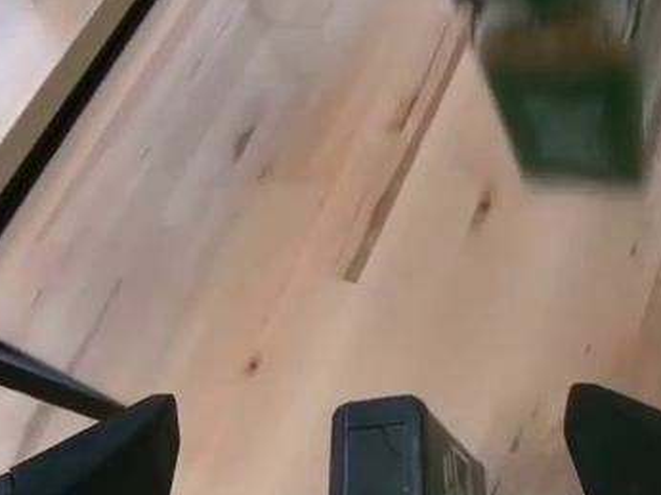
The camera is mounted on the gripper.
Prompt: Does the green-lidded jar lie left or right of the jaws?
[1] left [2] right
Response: 2

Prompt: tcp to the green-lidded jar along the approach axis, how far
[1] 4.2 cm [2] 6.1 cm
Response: 2

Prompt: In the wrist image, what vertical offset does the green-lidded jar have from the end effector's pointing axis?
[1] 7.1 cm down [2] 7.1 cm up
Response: 2

